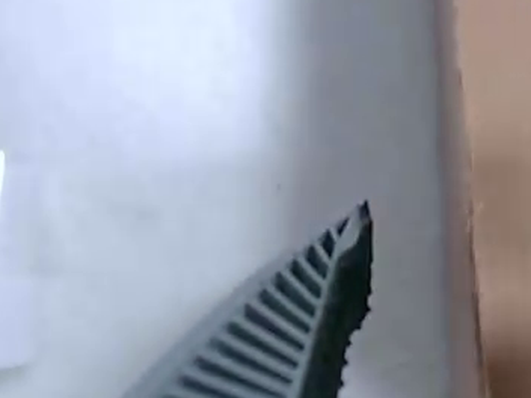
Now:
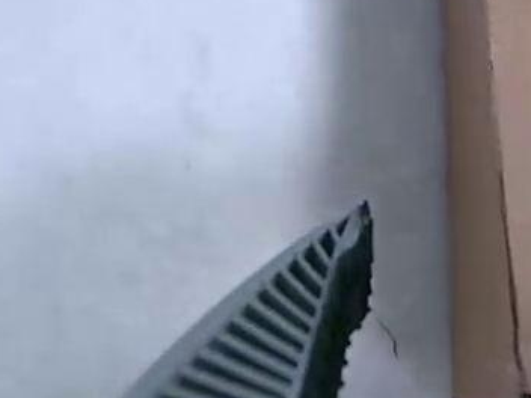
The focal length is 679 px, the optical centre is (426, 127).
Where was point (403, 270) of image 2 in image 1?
[526, 272]
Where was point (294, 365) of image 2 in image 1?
on the gripper
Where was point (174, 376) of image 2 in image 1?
on the gripper
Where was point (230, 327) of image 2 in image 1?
on the gripper
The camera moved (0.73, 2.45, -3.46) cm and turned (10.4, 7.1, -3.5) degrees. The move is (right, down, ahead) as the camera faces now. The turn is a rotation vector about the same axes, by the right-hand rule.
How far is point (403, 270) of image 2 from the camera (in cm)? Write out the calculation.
Match in image 1: (526, 272)
Lens distortion: small
Corrected for the turn = (526, 272) rotated by (-10.4, -7.1, 3.5) degrees = (431, 409)
Parallax in y = 409 - 270 = 139 px
Pixels from centre = 409 - 127 = 282 px
Depth = (focal length * move down - pixels from centre * move ahead) / parallax = (679 * 2.45 - 282 * (-3.46)) / 139 = (1663.55 - (-975.72)) / 139 = 2639.27 / 139 = 19.0 cm
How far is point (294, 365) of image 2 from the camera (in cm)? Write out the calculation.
Match in image 1: it moves with the camera, so can't triangulate
Estimated depth: about 9.4 cm
